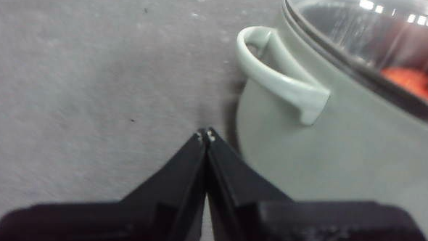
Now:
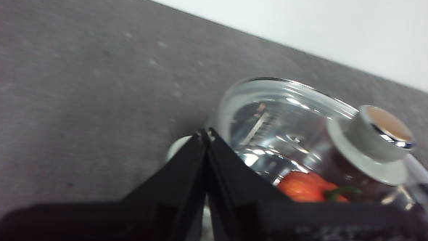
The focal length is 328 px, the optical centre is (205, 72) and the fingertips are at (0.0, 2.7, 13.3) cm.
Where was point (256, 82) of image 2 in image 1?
out of view
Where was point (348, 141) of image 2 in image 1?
out of view
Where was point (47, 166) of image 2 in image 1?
[100, 111]
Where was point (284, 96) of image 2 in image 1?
out of view
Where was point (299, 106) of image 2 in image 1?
[371, 11]
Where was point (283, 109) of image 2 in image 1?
[354, 17]
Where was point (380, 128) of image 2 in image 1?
out of view
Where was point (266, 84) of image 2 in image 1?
out of view
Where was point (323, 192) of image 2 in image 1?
[426, 85]
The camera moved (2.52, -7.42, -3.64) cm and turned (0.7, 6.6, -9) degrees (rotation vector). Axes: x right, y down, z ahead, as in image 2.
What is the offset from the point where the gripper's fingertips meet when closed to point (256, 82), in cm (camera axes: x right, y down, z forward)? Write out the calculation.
In image 1: out of view, so can't triangulate
Estimated depth ≈ 34.2 cm
Right of the camera = (x - centre x) × depth / focal length = (256 - 205) × 34.2 / 328 = 5.3 cm
Down from the camera = (y - centre y) × depth / focal length = (82 - 72) × 34.2 / 328 = 1.0 cm
From the fingertips = (right, down, depth) - fingertips = (5.3, 1.0, 34.2) - (0.0, 2.7, 13.3) = (5.3, -1.7, 20.9) cm
Is that point where the fingertips would close? no
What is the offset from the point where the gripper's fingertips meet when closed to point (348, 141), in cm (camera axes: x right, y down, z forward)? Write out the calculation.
In image 1: out of view, so can't triangulate
Estimated depth ≈ 25.8 cm
Right of the camera ≈ 11.1 cm
Down from the camera ≈ 5.4 cm
From the fingertips = (right, down, depth) - fingertips = (11.1, 5.4, 25.8) - (0.0, 2.7, 13.3) = (11.1, 2.7, 12.5) cm
Is that point where the fingertips would close? no
